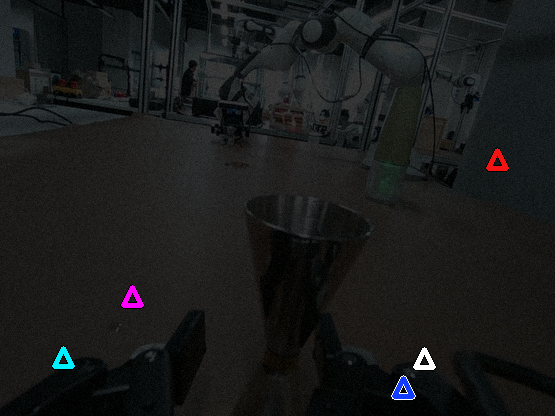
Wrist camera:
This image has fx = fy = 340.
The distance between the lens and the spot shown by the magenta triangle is 9.9 inches.
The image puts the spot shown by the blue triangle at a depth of 3.9 inches.
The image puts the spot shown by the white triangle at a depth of 9.5 inches.
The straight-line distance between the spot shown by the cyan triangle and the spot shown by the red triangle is 77.7 inches.
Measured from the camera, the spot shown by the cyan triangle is 7.3 inches away.
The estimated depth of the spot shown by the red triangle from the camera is 66.7 inches.
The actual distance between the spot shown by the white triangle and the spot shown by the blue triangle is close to 6.5 inches.
